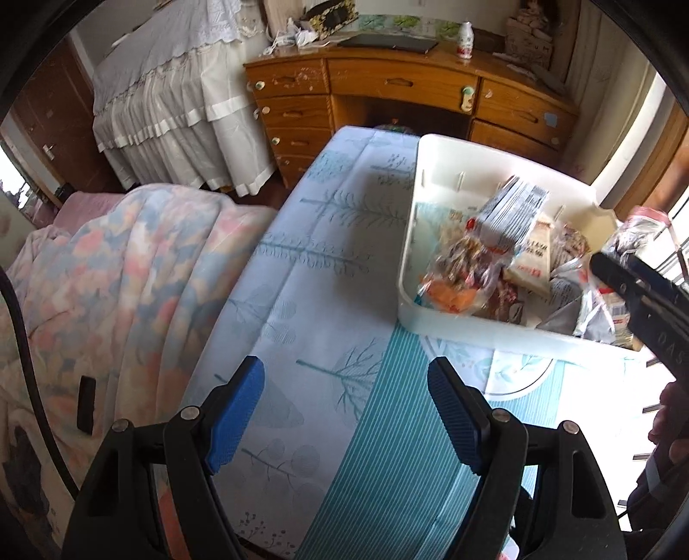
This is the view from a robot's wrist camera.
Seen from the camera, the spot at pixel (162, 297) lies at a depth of 44.0 cm.
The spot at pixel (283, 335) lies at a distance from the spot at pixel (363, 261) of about 12.4 cm.
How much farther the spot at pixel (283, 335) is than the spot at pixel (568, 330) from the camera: 10.8 cm.
